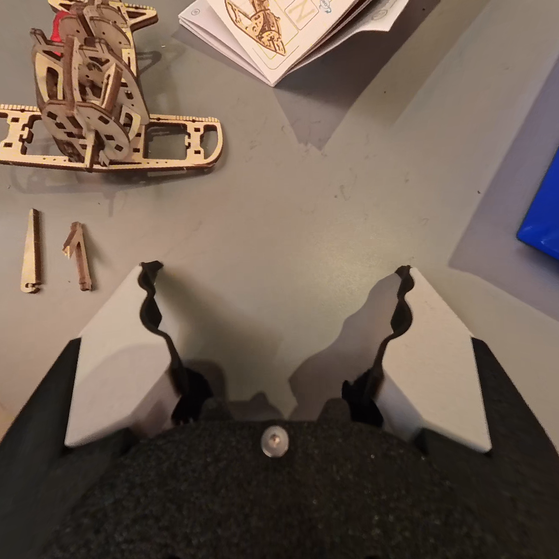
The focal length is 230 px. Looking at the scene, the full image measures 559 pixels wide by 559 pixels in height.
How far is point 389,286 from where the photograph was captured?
141 mm

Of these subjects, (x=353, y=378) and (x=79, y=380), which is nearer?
(x=79, y=380)

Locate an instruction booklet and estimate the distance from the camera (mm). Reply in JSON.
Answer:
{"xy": [290, 33], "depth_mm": 166}

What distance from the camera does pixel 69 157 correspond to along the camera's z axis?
133mm

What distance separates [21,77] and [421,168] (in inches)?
11.25

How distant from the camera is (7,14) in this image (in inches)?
6.95

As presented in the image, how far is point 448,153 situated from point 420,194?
38 mm

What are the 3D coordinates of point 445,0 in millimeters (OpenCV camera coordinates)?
(129, -217, 182)

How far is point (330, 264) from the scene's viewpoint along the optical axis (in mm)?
143

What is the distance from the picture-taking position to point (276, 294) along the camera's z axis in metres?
0.140

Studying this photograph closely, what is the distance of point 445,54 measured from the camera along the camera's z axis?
0.173 meters

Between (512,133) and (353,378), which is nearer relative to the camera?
(353,378)

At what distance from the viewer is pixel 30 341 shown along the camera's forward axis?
0.133m

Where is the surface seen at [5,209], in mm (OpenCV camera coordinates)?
(-173, -44, 148)

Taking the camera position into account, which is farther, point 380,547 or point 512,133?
point 512,133

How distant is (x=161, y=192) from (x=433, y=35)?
0.757 feet

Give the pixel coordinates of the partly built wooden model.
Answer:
[87,100]

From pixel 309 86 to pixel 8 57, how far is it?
0.219 m

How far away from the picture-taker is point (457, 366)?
0.227 feet
